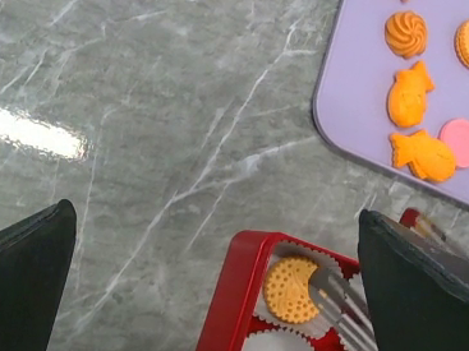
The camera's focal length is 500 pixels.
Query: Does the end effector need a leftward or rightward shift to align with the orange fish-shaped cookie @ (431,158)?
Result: right
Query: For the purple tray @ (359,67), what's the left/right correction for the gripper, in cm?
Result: 11 to the right
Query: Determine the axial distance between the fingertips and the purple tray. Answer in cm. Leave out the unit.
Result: 25
